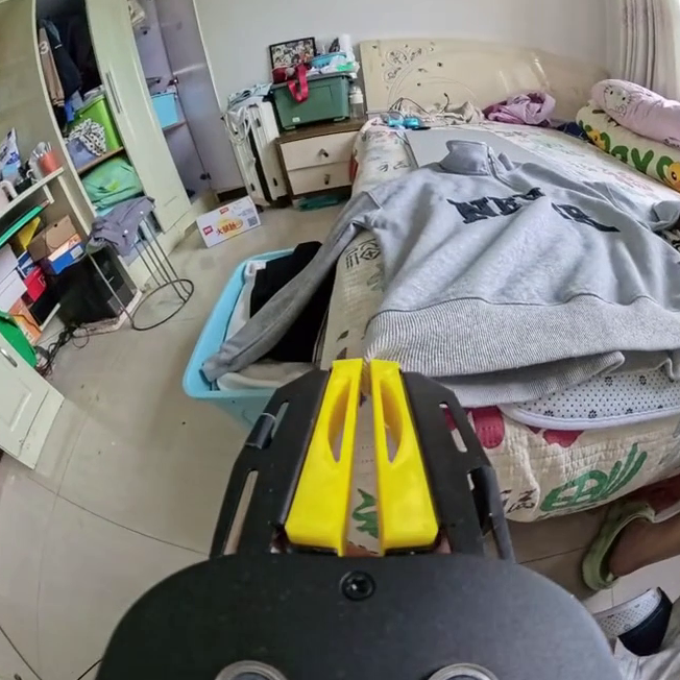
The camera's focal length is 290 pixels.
What's the camera's distance to pixel (561, 401)?
1) 12 cm
2) 7 cm
3) 21 cm
3) 21 cm

Which sits in front relative to the camera, pixel (402, 384) or pixel (482, 168)?
1) pixel (482, 168)
2) pixel (402, 384)
2) pixel (402, 384)

the depth at pixel (202, 222)?
1) 173 cm
2) 115 cm
1) 173 cm

I'd like the distance from the camera to pixel (244, 321).
1) 79 cm
2) 164 cm
1) 79 cm

Is pixel (252, 118) in excess of 300 cm from the lens?
1) Yes
2) No
2) No

Pixel (627, 324) — depth?
1) 62 cm
2) 12 cm
3) 21 cm
4) 36 cm
3) 21 cm

